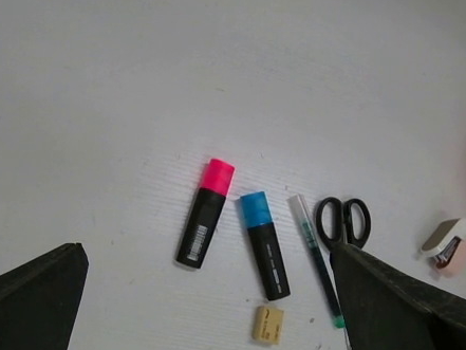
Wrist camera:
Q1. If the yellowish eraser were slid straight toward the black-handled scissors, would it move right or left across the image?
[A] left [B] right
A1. B

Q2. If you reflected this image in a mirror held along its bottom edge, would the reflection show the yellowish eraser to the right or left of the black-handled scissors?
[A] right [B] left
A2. B

